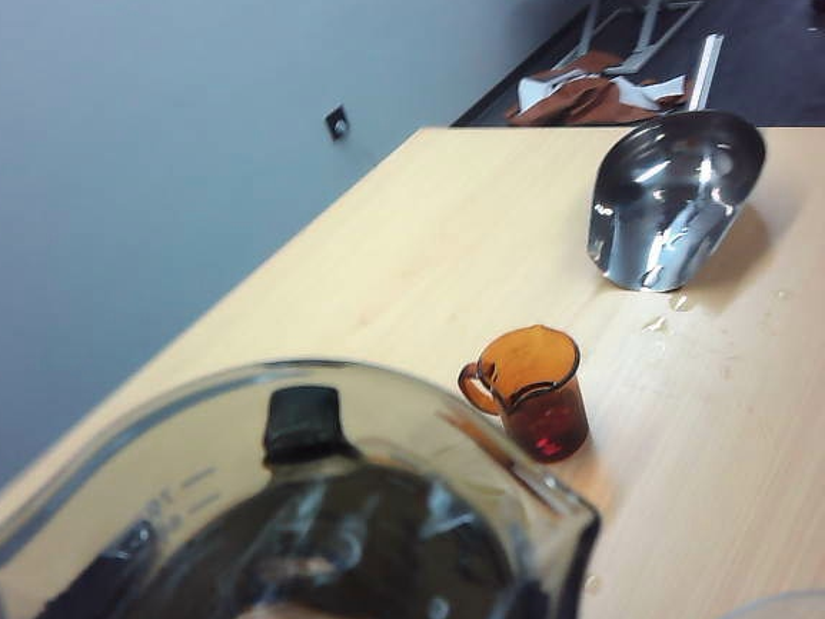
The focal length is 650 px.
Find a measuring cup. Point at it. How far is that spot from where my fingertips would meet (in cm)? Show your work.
Where the fingertips would meet: at (316, 552), depth ≈ 9.5 cm
Measuring cup: at (521, 382), depth ≈ 37.5 cm
Ahead = object depth - fingertip depth = 37.5 - 9.5 = 28.0 cm
Right of the fingertips ≈ 9.1 cm
Down from the fingertips ≈ 1.4 cm
Total distance = √(ahead² + right² + down²) = √(28.0² + 9.1² + 1.4²) = 29.5 cm
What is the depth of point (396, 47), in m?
2.30
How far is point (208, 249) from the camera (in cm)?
186.7
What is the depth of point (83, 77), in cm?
152.7
